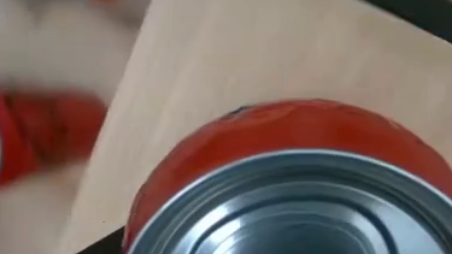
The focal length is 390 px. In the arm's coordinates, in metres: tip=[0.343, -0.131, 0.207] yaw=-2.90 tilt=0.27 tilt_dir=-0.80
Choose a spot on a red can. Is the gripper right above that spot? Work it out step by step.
Red can: at (318, 234)
Spot straight below the gripper: (293, 218)
Offset right in the image ≈ 0.006 m
Offset up in the image ≈ 0.010 m (as if seen from straight overhead; perspective puts the point's pixel below the landing spot)
Image right, in the arm's axes = (cos(yaw), sin(yaw)) = (cos(-2.90), sin(-2.90)) = (-0.971, -0.239)
Image up, in the arm's axes = (-sin(yaw), cos(yaw)) = (0.239, -0.971)
Move = offset right × image right + offset up × image up = 0.006 × (-0.971, -0.239) + 0.010 × (0.239, -0.971) = (-0.003, -0.011) m
New position = tip + move = (0.343, -0.131) + (-0.003, -0.011) = (0.340, -0.142) m
Distance to move = √((-0.003)² + (-0.011)²) = 0.011 m
Lined up (within 0.02 m)? 0.011 < 0.02, so yes
